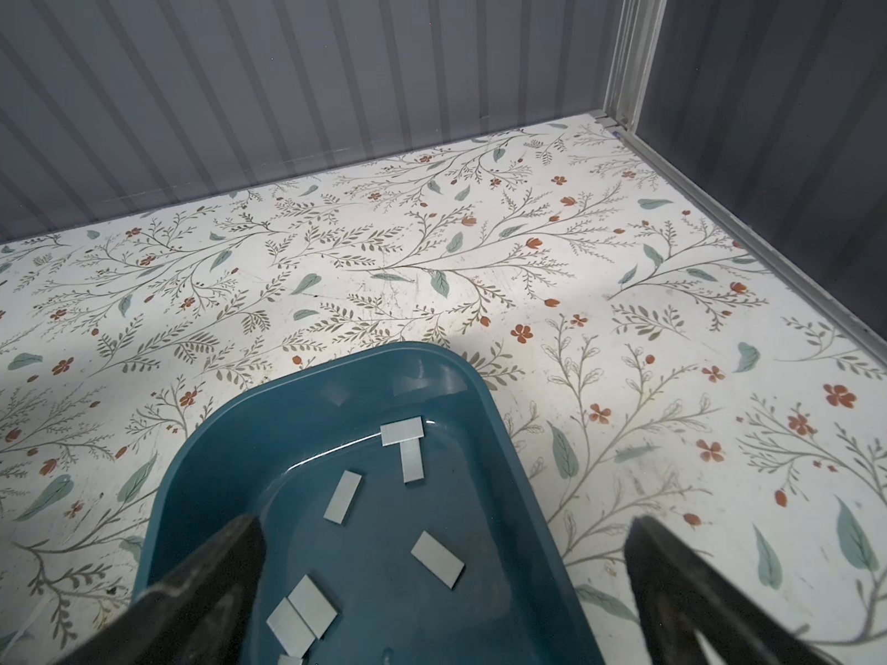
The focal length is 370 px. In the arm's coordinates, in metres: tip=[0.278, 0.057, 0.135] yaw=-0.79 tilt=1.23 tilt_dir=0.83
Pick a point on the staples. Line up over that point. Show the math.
Staples: at (436, 558)
Spot straight below the gripper: (471, 615)
Offset right in the image ≈ -0.017 m
Offset up in the image ≈ 0.023 m
Image right, in the arm's axes = (cos(yaw), sin(yaw)) = (cos(-0.79), sin(-0.79)) = (0.704, -0.710)
Image up, in the arm's axes = (-sin(yaw), cos(yaw)) = (0.710, 0.704)
Move = offset right * image right + offset up * image up = -0.017 * (0.704, -0.710) + 0.023 * (0.710, 0.704) = (0.004, 0.028) m
Target = tip + move = (0.278, 0.057) + (0.004, 0.028) = (0.282, 0.085) m
Length of the move = sqrt(0.004^2 + 0.028^2) = 0.028 m
Lined up to begin with (within 0.02 m)? 0.028 >= 0.02, so no
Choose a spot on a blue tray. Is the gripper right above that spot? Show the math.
Blue tray: at (360, 390)
Spot straight below the gripper: (471, 615)
Offset right in the image ≈ -0.058 m
Offset up in the image ≈ 0.097 m
Image right, in the arm's axes = (cos(yaw), sin(yaw)) = (cos(-0.79), sin(-0.79)) = (0.704, -0.710)
Image up, in the arm's axes = (-sin(yaw), cos(yaw)) = (0.710, 0.704)
Move = offset right * image right + offset up * image up = -0.058 * (0.704, -0.710) + 0.097 * (0.710, 0.704) = (0.028, 0.109) m
Target = tip + move = (0.278, 0.057) + (0.028, 0.109) = (0.306, 0.166) m
Length of the move = sqrt(0.028^2 + 0.109^2) = 0.113 m
Lined up (within 0.02 m)? 0.113 >= 0.02, so no
